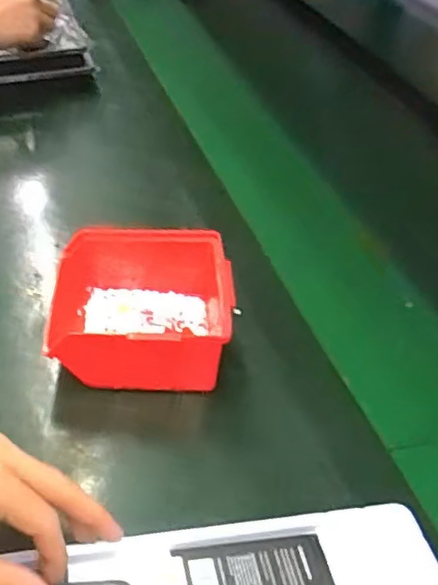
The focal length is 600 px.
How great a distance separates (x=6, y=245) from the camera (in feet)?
1.882

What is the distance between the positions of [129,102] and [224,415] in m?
0.527

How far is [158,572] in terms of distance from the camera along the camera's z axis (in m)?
0.346

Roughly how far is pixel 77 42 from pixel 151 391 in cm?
56.2

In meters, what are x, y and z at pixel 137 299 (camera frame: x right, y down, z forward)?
(-0.072, 0.007, 0.516)

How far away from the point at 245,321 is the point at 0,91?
0.510 m

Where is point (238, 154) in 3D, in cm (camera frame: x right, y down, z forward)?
(1.8, -17.0, 79.5)

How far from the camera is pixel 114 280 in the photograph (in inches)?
20.40

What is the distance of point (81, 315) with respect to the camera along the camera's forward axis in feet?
1.607

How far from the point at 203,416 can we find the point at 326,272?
0.233 metres

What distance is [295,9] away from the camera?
4.034ft

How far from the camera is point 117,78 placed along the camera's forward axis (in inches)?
34.48

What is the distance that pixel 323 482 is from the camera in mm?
408

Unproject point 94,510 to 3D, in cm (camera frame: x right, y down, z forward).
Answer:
(-7.2, 12.5, 33.1)

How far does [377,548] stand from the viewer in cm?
37.0

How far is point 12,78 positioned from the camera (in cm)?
78.5
